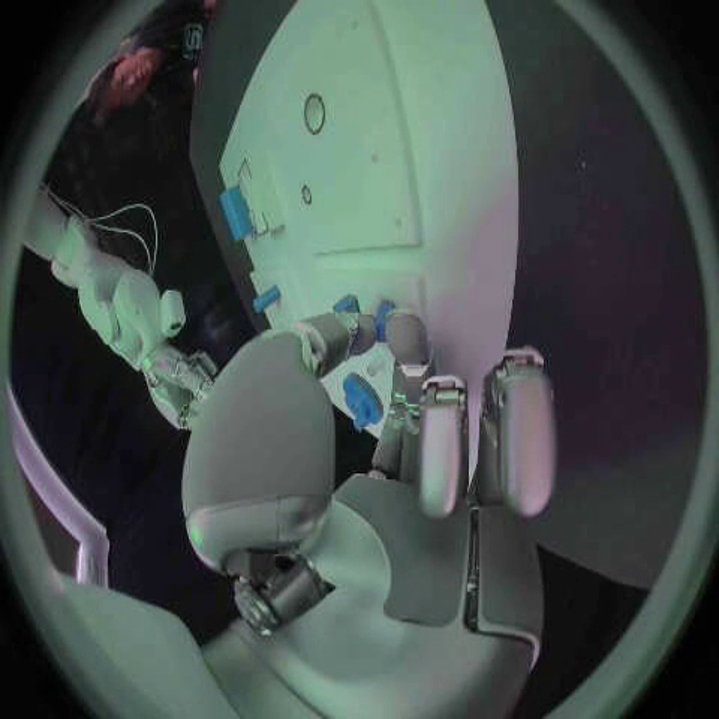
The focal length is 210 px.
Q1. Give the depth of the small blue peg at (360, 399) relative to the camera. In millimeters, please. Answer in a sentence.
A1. The z-distance from the camera to the small blue peg at (360, 399) is 255 millimeters.

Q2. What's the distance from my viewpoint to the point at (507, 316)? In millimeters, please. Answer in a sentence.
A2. The point at (507, 316) sits 96 millimeters from the camera.

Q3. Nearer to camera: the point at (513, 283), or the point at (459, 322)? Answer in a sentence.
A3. Checking the point at (513, 283) against the point at (459, 322), the one with less depth is the point at (513, 283).

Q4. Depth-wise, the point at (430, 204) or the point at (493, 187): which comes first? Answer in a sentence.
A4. Of the point at (430, 204) and the point at (493, 187), the shallower in depth is the point at (493, 187).

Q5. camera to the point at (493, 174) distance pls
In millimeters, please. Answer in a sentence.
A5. The photo places the point at (493, 174) at a depth of 67 millimeters.

